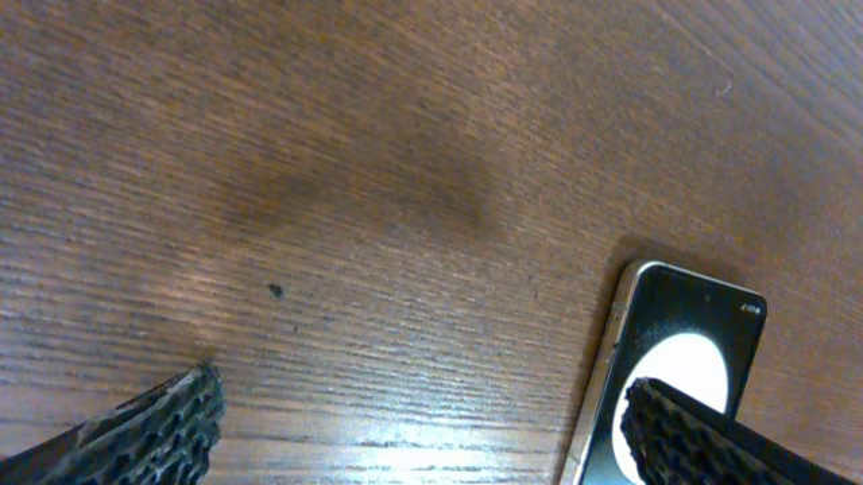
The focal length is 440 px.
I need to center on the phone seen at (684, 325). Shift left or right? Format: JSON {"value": "right"}
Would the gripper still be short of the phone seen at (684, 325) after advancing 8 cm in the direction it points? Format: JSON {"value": false}
